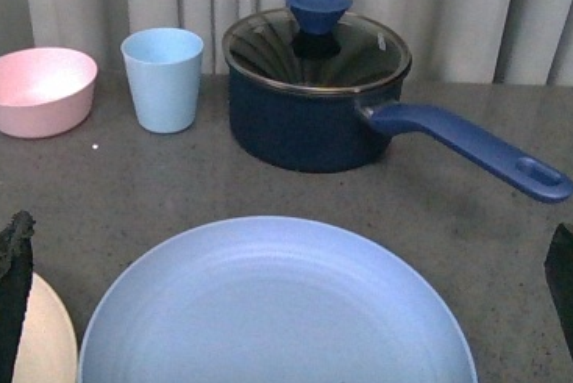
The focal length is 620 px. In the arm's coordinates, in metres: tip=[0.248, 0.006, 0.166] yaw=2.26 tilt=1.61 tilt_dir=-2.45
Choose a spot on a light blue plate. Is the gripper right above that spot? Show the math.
Light blue plate: pixel (258, 344)
Going straight down, the gripper lands: below the image
Offset right in the image ~ 0.000 m
Offset up in the image ~ 0.192 m
Image right, in the arm's axes = (cos(yaw), sin(yaw)) = (cos(2.26), sin(2.26)) = (-0.636, 0.772)
Image up, in the arm's axes = (-sin(yaw), cos(yaw)) = (-0.772, -0.636)
Move = offset right * image right + offset up * image up = 0.000 * (-0.636, 0.772) + 0.192 * (-0.772, -0.636) = (-0.148, -0.122) m
Goal = tip + move = (0.248, 0.006) + (-0.148, -0.122) = (0.100, -0.116) m
Distance to move = sqrt((-0.148)**2 + (-0.122)**2) = 0.192 m
Lined up (within 0.02 m)? 0.192 >= 0.02, so no
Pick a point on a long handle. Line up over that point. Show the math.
Long handle: pixel (484, 149)
Going straight down, the gripper lands: below the image
Offset right in the image ~ 0.152 m
Offset up in the image ~ 0.271 m
Image right, in the arm's axes = (cos(yaw), sin(yaw)) = (cos(2.26), sin(2.26)) = (-0.636, 0.772)
Image up, in the arm's axes = (-sin(yaw), cos(yaw)) = (-0.772, -0.636)
Move = offset right * image right + offset up * image up = 0.152 * (-0.636, 0.772) + 0.271 * (-0.772, -0.636) = (-0.306, -0.055) m
Goal = tip + move = (0.248, 0.006) + (-0.306, -0.055) = (-0.058, -0.049) m
Distance to move = sqrt((-0.306)**2 + (-0.055)**2) = 0.311 m
Lined up already (within 0.02 m)? 0.311 >= 0.02, so no
